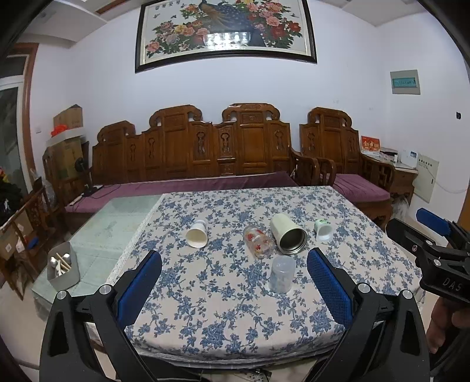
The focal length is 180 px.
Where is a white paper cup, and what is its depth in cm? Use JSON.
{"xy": [196, 235], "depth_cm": 54.7}
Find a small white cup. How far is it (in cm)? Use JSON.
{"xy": [323, 230], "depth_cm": 54.1}
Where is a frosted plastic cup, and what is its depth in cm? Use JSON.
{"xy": [283, 269], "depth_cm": 35.8}
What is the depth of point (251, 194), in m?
0.92
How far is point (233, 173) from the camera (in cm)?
160.1
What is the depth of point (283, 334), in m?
0.28
